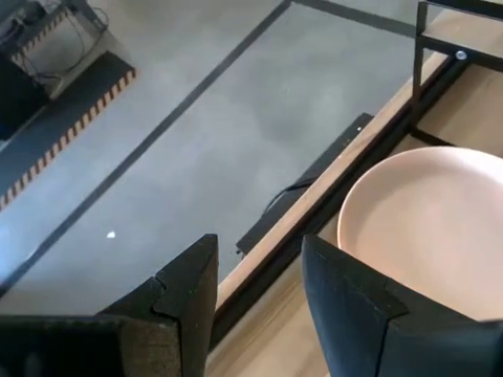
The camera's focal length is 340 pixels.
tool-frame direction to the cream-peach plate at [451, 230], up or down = down
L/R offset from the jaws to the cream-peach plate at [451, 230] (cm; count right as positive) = 20
